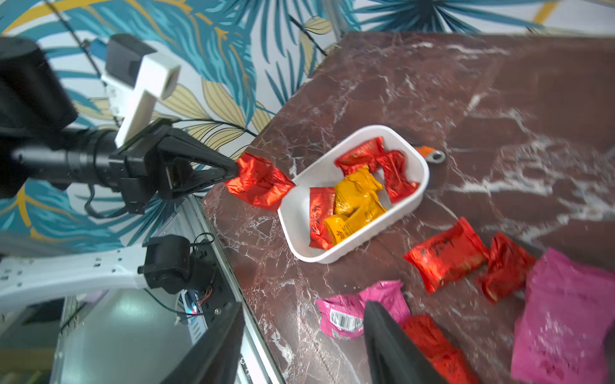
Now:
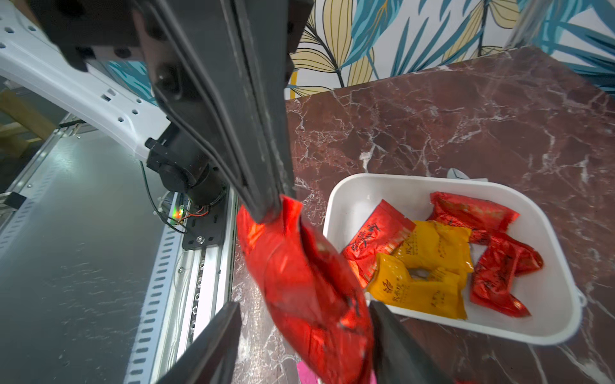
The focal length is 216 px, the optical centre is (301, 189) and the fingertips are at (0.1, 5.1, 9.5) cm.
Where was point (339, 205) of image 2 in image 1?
[293, 214]
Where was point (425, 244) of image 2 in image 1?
[348, 193]
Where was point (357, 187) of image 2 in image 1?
[295, 192]
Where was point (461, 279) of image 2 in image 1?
[372, 195]
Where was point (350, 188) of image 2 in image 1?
[291, 197]
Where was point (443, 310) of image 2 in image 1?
[373, 217]
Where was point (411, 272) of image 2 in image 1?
[352, 215]
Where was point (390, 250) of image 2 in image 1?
[331, 213]
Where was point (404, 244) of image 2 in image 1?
[337, 202]
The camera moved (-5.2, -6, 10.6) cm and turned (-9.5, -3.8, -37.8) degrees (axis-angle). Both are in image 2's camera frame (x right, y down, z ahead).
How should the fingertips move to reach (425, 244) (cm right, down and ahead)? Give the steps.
Match in image 1: (348, 193)
Lens distortion: small
Without the rotation = (348, 193) rotated by (9.5, 3.8, 37.8) degrees = (361, 193)
Shift in x = 361 - 425 = -64 px
Pixels from centre = 361 - 301 = 60 px
Depth = (focal length * move right - pixels from centre * move ahead) / shift = (216 * (-5.2) - 60 * 10.6) / (-64) = (-1123.2 - 636) / (-64) = -1759.2 / (-64) = 27.5 cm
Right of the camera: about 15.8 cm
Down from the camera: about 6.6 cm
Offset = (right, down, depth) - fingertips = (15.8, 6.6, 27.5) - (0.1, 5.1, 9.5) = (15.7, 1.5, 18.0) cm
Would closing now pinch that exact spot? no
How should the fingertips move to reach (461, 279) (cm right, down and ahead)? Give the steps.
Match in image 1: (372, 195)
Lens distortion: small
Without the rotation = (372, 195) rotated by (9.5, 3.8, 37.8) degrees = (379, 209)
Shift in x = 379 - 461 = -82 px
Pixels from centre = 379 - 301 = 78 px
Depth = (focal length * move right - pixels from centre * move ahead) / shift = (216 * (-5.2) - 78 * 10.6) / (-82) = (-1123.2 - 826.8) / (-82) = -1950 / (-82) = 23.8 cm
Right of the camera: about 17.6 cm
Down from the camera: about 9.4 cm
Offset = (right, down, depth) - fingertips = (17.6, 9.4, 23.8) - (0.1, 5.1, 9.5) = (17.5, 4.3, 14.3) cm
Would closing now pinch that exact spot? no
